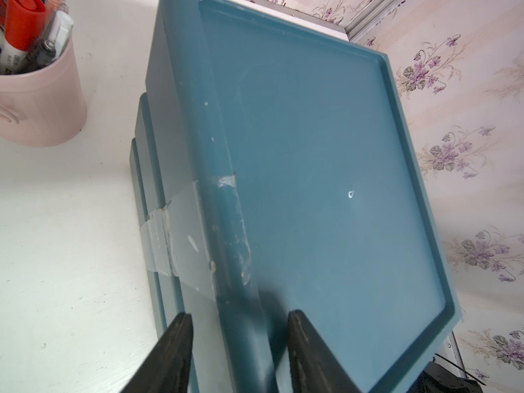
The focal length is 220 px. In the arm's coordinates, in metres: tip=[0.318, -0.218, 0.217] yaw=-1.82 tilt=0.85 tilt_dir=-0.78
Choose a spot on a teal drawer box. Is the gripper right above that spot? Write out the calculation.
Teal drawer box: pixel (321, 155)
Spot straight below the gripper: (240, 321)
Offset right in the picture: about 0.056 m
Offset up in the picture: about 0.081 m
Picture right, in the arm's axes = (cos(yaw), sin(yaw)) = (cos(-1.82), sin(-1.82)) = (-0.247, -0.969)
Picture up, in the arm's axes = (-sin(yaw), cos(yaw)) = (0.969, -0.247)
Move = offset right * picture right + offset up * picture up = 0.056 * (-0.247, -0.969) + 0.081 * (0.969, -0.247) = (0.065, -0.074) m
New position = tip + move = (0.318, -0.218) + (0.065, -0.074) = (0.383, -0.292) m
Length of the move = sqrt(0.065^2 + (-0.074)^2) = 0.098 m
Lined up (within 0.02 m)? 0.098 >= 0.02, so no
